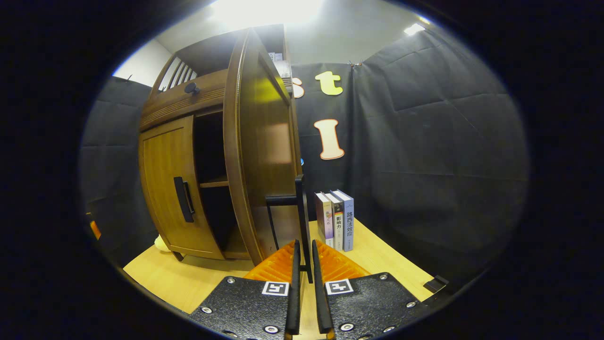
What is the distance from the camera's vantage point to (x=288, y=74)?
1.065 feet

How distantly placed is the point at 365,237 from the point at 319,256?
593 millimetres

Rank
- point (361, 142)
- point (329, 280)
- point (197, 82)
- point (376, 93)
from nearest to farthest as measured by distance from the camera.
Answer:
point (329, 280)
point (197, 82)
point (376, 93)
point (361, 142)

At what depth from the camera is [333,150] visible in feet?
3.320

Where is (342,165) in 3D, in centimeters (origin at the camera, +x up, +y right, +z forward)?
(6.2, 26.9, 102.7)

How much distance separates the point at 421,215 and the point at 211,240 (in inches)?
31.58

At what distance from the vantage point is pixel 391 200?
671 millimetres

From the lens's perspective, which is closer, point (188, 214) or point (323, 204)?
point (188, 214)

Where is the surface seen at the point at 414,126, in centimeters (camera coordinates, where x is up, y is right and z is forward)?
(24.5, 50.6, 52.9)

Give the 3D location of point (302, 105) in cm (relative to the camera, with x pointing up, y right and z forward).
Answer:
(54.9, -1.0, 97.4)

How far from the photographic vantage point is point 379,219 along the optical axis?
753mm

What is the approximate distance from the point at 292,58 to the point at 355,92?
65.0cm

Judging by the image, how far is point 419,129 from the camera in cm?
50.4

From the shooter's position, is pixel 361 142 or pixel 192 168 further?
pixel 361 142

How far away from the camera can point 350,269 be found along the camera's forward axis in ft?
0.260

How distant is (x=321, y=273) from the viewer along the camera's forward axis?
0.079m

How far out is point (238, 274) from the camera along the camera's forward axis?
0.382m

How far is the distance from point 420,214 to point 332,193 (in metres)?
0.427

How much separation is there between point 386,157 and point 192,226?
0.899 meters

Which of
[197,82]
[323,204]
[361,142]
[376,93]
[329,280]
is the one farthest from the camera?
[361,142]

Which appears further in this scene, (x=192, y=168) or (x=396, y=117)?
(x=396, y=117)

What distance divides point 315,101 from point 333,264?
1.105m

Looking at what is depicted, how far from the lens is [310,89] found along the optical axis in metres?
0.967
